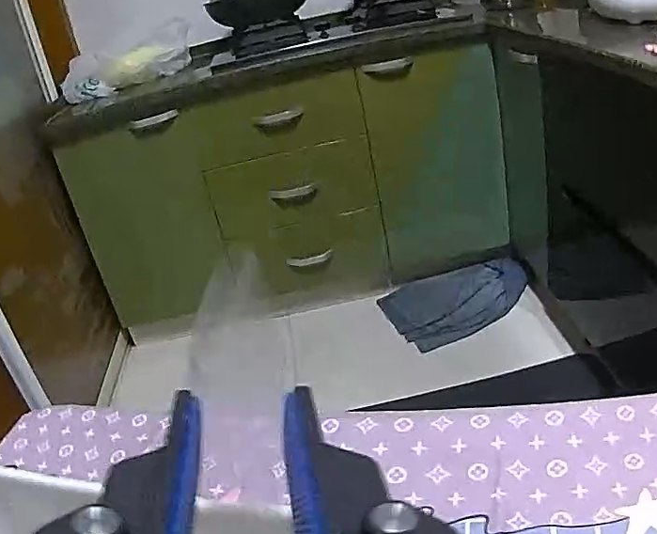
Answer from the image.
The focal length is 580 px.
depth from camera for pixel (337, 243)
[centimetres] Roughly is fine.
Approximately 174 centimetres.
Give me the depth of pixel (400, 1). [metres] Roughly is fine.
Approximately 1.61 metres.
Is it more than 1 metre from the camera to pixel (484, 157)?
Yep.
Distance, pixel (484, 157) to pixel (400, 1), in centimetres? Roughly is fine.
Approximately 53 centimetres.
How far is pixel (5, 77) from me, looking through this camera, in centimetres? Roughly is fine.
Approximately 132 centimetres.
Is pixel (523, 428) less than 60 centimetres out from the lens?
Yep.
